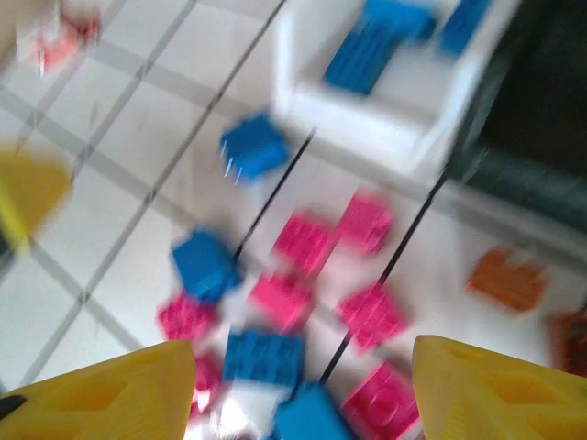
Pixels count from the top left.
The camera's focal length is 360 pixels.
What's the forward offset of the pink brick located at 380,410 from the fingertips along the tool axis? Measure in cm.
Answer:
5.9 centimeters
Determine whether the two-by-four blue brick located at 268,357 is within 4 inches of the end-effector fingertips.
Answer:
no
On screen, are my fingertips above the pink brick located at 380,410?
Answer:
yes
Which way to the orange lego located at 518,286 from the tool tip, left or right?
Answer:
right
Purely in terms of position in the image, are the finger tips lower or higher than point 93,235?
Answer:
lower
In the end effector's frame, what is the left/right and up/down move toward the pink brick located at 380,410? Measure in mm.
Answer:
right by 44 millimeters; down by 101 millimeters
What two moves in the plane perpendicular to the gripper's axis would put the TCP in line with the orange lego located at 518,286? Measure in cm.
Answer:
right by 11.0 centimeters; down by 3.6 centimeters
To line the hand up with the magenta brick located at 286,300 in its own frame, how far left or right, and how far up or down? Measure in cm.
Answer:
left by 0.6 centimeters; down by 6.3 centimeters
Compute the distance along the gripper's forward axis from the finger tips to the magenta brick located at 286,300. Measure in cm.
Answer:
10.3 centimeters
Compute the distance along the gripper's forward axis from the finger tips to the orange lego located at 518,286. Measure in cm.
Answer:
7.9 centimeters
